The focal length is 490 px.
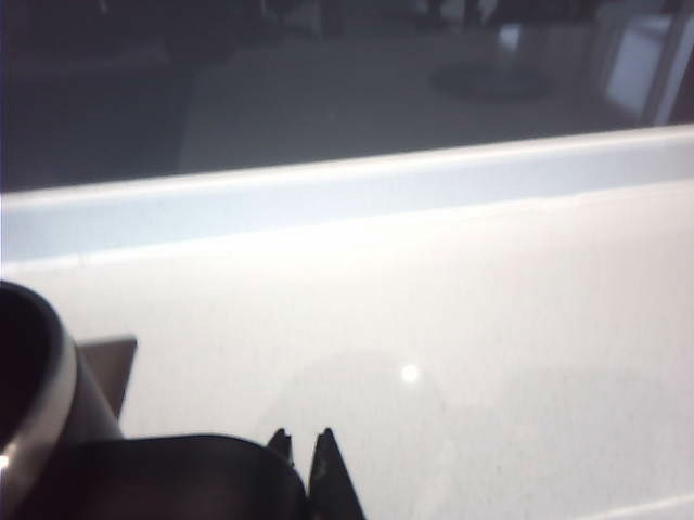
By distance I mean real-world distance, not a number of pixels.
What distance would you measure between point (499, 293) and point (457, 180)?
0.351ft

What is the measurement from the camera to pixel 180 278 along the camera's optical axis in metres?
0.38

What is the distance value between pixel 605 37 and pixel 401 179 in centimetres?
18.7

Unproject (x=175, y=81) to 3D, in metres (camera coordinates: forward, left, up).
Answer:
(0.346, 0.124, 0.124)

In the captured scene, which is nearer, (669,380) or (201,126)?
(669,380)

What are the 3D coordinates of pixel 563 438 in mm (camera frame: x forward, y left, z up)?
(255, -108, -92)

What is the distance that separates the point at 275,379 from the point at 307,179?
0.543 ft

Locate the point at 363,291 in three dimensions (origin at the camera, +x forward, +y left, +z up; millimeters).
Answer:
(359, -8, -25)

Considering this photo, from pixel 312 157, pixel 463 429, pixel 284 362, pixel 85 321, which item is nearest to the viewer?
pixel 463 429

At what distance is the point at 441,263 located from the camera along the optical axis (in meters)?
0.38

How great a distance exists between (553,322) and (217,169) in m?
0.27

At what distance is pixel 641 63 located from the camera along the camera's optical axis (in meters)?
0.39

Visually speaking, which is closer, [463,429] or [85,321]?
[463,429]

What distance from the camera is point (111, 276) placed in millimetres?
383

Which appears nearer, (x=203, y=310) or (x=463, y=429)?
(x=463, y=429)

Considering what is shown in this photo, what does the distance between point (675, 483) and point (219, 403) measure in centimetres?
23.4

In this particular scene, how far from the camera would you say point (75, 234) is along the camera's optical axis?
377 mm

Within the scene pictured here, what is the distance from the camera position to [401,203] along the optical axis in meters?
0.41

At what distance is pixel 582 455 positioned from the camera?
0.25 meters

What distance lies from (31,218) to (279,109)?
19.8 centimetres

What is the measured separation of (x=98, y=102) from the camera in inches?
13.62

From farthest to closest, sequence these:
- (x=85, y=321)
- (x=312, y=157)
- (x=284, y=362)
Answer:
(x=312, y=157)
(x=85, y=321)
(x=284, y=362)

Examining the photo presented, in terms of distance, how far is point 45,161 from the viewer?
36.2 centimetres
